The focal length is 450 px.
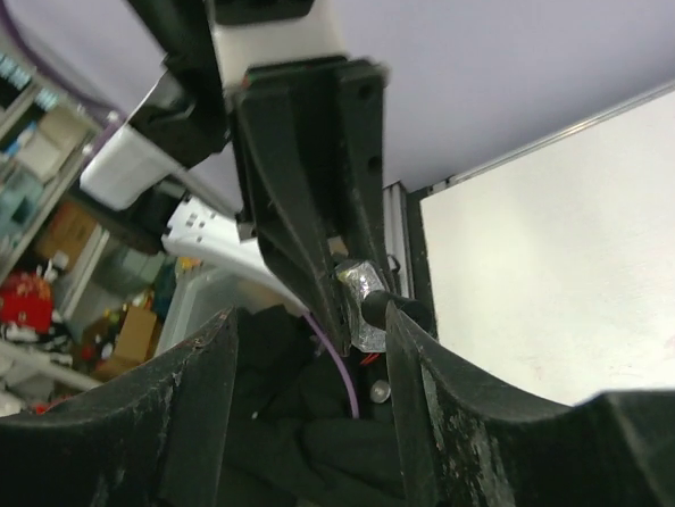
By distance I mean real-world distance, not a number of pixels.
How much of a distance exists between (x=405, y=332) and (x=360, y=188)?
0.103 meters

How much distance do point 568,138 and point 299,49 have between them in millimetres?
563

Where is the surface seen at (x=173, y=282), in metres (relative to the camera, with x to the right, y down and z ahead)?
(-0.866, 0.153, 2.334)

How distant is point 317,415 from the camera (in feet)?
1.819

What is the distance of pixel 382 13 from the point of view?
0.578 metres

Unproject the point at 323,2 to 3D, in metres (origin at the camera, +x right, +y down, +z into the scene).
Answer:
(-0.006, -0.107, 0.191)

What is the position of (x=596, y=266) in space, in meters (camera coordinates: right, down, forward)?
(0.292, 0.015, 0.505)

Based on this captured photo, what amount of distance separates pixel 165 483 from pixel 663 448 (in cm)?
8.0

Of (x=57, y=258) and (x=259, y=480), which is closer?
(x=259, y=480)

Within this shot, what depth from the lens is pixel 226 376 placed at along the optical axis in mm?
127

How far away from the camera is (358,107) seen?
19.8 cm

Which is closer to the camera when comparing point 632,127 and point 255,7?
point 255,7

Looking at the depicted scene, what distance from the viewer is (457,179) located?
0.745 meters

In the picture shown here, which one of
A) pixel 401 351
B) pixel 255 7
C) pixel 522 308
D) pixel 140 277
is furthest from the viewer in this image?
pixel 140 277

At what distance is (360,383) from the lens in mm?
581

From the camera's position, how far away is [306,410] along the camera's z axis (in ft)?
1.891

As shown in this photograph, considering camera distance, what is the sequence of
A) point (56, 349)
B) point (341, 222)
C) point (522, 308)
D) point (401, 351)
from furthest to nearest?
point (56, 349) → point (522, 308) → point (341, 222) → point (401, 351)

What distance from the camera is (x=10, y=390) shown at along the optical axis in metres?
1.901

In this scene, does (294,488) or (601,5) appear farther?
(601,5)

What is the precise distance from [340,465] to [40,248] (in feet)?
6.754

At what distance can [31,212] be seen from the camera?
6.521ft

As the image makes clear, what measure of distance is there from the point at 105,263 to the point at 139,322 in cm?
42.5

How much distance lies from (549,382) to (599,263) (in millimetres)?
151
